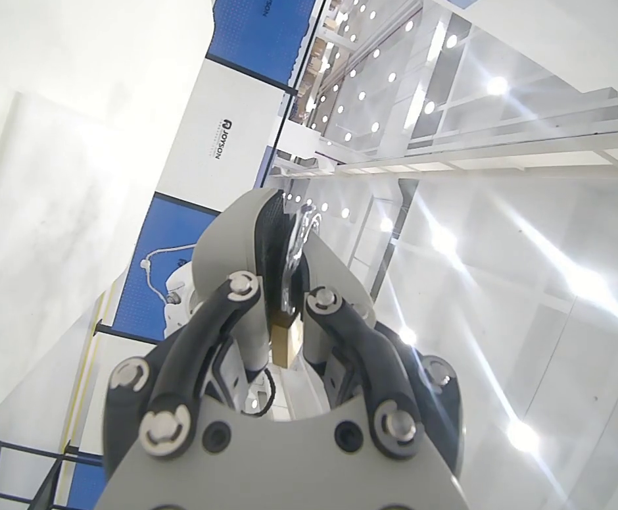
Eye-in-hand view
Please report the distance between the lens and the shackle located at (304,229).
Options: 0.18 meters | 0.11 meters
=> 0.11 meters
Find the distance between point (267,8) and the camera.
Options: 4.04 meters | 2.85 meters
=> 2.85 meters
In this picture, how far from the camera is point (532,108)?
Options: 6.68 meters | 3.95 meters | 2.33 meters
=> 3.95 meters
Estimate the distance from the camera to point (52,20).
Options: 0.32 meters | 0.16 meters
=> 0.16 meters
ok so point (616,289) and point (233,320), which one is further away from the camera in this shot
Options: point (616,289) | point (233,320)
=> point (616,289)
Distance from point (532,108) to the shackle located at (304,229)?
Options: 7.62 meters | 5.18 meters
=> 5.18 meters
Does point (613,457) appear deeper in the image than point (54,445)?
Options: No | Yes
=> Yes
Work out how far point (616,289) is from point (267,8).
Options: 5.00 meters | 7.02 meters
=> 5.00 meters
